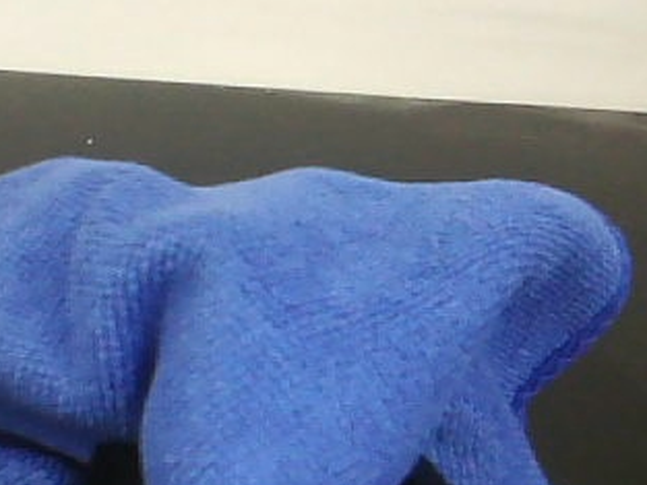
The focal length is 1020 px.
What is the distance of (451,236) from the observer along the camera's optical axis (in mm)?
111

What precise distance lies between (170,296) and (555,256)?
0.042 meters

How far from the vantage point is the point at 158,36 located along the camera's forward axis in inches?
33.05

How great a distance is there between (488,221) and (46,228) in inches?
1.86

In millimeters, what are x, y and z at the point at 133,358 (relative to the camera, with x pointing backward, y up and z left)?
(-106, -12, 20)

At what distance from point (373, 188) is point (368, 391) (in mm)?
32

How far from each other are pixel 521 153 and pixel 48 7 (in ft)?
1.294

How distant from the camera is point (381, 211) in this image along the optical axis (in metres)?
0.114

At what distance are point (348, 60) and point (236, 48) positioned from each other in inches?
3.68

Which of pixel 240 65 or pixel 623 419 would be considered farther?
pixel 240 65

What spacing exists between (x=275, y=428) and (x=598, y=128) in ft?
2.544

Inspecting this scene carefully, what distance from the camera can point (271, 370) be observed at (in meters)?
0.098

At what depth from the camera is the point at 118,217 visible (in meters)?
0.113

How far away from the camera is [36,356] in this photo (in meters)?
0.105

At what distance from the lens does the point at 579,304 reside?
4.84 inches

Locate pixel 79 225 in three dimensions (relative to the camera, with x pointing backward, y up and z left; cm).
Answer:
(-11.2, 0.2, 2.7)

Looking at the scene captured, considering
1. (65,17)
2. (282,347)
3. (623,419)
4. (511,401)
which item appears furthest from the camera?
(65,17)

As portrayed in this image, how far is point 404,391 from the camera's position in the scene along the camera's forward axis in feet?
0.331

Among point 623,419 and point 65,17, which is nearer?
point 623,419

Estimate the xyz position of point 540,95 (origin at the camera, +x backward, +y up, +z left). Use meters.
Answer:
(-0.881, 0.124, -0.182)

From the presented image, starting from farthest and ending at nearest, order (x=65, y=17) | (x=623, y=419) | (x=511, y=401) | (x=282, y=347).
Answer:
(x=65, y=17)
(x=623, y=419)
(x=511, y=401)
(x=282, y=347)

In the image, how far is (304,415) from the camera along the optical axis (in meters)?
0.094

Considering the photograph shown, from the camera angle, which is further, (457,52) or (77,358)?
(457,52)
